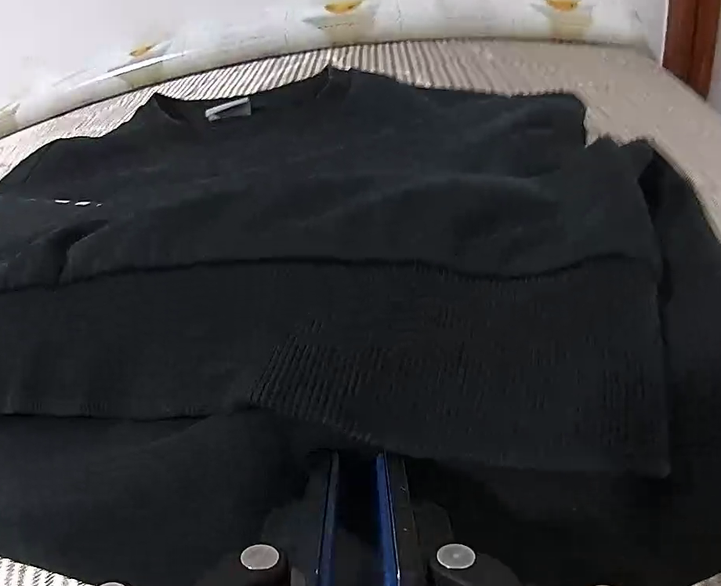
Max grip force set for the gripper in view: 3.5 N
**What margin of depth does point (30, 136) have over point (375, 242)? Use cm.**
35 centimeters

**Tell me the distance between the camera and point (433, 42). Use cm.**
44 centimeters

**Seen from the camera, which is farther off, point (700, 6) or point (626, 402)?**
Point (700, 6)

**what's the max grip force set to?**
The max grip force is set to 3.5 N.

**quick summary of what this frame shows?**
A dark long-sleeved sweater is laid out on a striped surface, with the gripper's jaws reaching in at the bottom edge.

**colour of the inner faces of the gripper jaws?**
blue

**Need depth of the neck label at (228, 108) from the camera. Use cm.**
34 centimeters

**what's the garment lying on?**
a striped bed or cover

